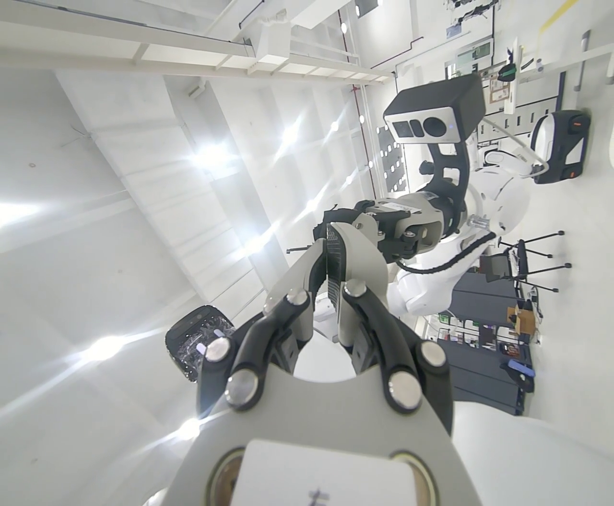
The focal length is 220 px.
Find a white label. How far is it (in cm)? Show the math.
Pixel: (278, 473)
Opposite edges: (240, 472), (412, 472)
Size in the image = 412 - 240 = 172 px
Actual size ≈ 3.4 cm
Depth = focal length × actual size / size in the image = 220 × 3.4 / 172 = 4.3 cm
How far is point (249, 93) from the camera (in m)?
4.66
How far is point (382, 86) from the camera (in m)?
6.72
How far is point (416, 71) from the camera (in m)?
5.92
